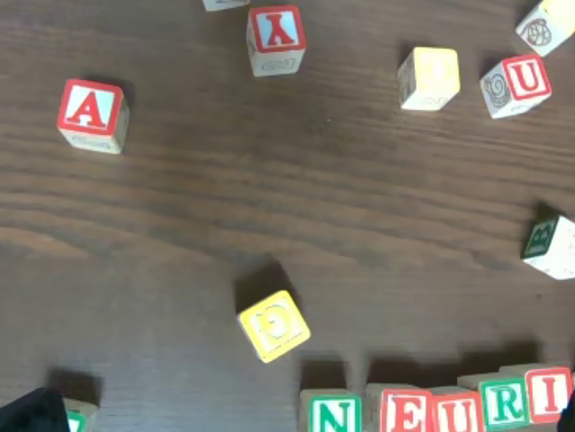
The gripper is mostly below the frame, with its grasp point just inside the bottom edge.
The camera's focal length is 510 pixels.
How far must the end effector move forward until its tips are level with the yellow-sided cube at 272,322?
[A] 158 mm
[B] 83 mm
[A] 158 mm
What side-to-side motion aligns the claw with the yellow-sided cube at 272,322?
20 mm left
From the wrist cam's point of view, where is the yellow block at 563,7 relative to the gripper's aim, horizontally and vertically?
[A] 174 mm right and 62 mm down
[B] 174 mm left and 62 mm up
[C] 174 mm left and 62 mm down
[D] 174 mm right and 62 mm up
[D] 174 mm right and 62 mm up
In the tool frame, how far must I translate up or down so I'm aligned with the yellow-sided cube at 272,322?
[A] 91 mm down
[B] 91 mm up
[A] 91 mm down
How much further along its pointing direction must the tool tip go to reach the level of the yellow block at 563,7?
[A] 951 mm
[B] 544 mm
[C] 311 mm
[C] 311 mm
